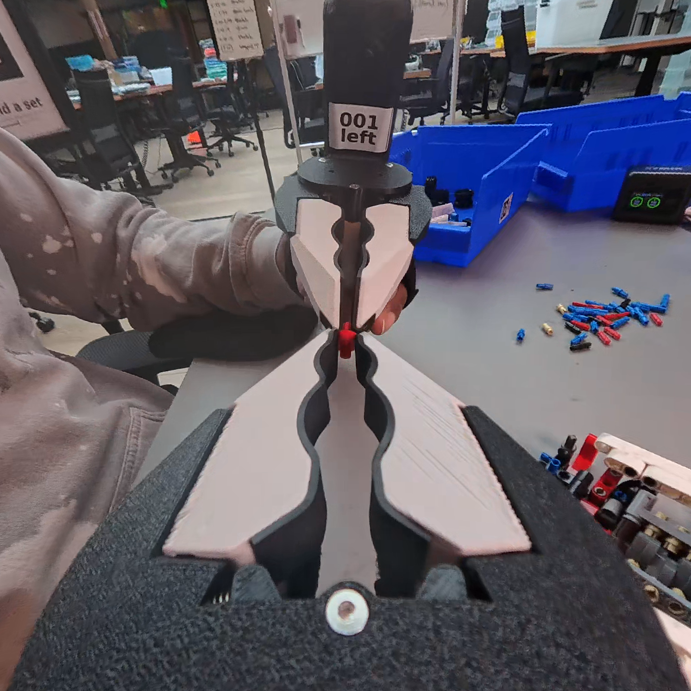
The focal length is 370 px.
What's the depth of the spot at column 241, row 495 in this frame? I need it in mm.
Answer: 71mm or so.
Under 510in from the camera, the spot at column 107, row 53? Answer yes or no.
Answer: Yes.
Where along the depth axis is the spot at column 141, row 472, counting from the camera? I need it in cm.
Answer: Somewhere near 25.7cm.
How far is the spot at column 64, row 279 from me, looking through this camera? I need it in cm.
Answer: About 35.4cm.
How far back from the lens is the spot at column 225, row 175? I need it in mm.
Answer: Approximately 4239mm.
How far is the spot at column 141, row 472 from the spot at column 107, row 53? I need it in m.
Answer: About 6.975m.
